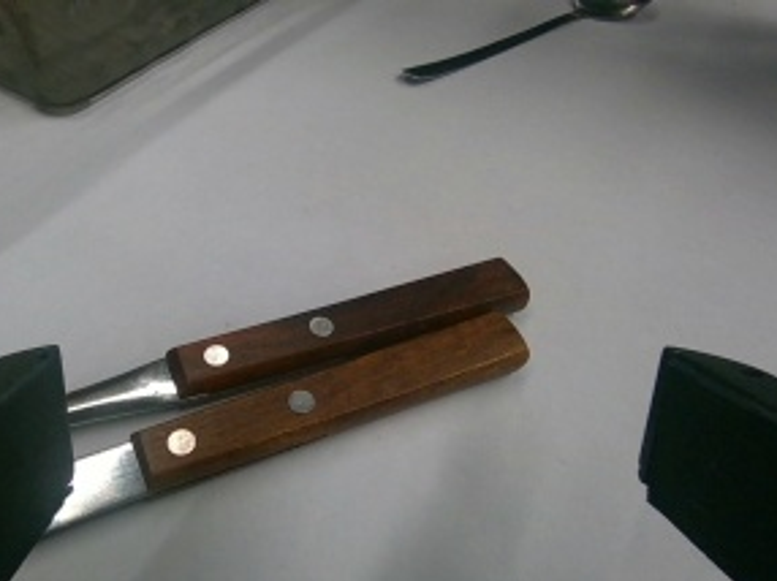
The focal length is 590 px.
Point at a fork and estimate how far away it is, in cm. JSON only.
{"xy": [218, 365], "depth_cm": 13.7}
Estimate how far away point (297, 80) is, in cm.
23.5
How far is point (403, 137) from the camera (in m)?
0.22
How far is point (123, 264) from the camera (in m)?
0.17
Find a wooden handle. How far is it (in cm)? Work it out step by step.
Position in the image: (300, 411)
Endpoints: (322, 372), (341, 428)
Size in pixels = sqrt((341 - 322)^2 + (428 - 372)^2) = 59 px
Actual size ≈ 1.4 cm
Distance = focal length * actual size / size in pixels = 590 * 1.4 / 59 = 14.0 cm
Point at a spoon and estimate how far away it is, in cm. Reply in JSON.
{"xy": [438, 69], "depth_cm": 24.7}
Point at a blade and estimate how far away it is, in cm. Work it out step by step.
Position in the image: (107, 484)
Endpoints: (81, 461), (100, 511)
Size in pixels = sqrt((100 - 81)^2 + (511 - 461)^2) = 53 px
Actual size ≈ 1.1 cm
Distance = focal length * actual size / size in pixels = 590 * 1.1 / 53 = 12.2 cm
